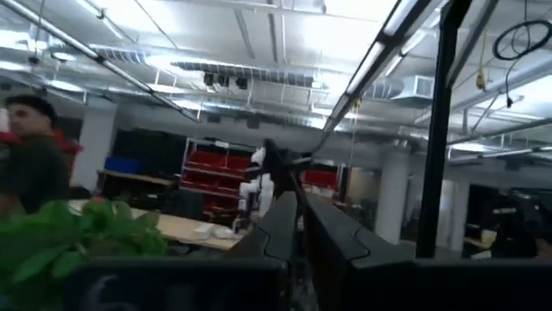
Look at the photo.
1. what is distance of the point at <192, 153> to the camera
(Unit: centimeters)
450.6 cm.
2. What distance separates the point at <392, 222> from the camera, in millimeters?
4660 mm.
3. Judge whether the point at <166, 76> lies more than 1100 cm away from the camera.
No.
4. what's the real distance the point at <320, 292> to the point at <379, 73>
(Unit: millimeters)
2682 mm.
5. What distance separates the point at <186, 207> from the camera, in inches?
129.2 in.
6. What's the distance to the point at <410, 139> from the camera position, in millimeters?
4836 mm.
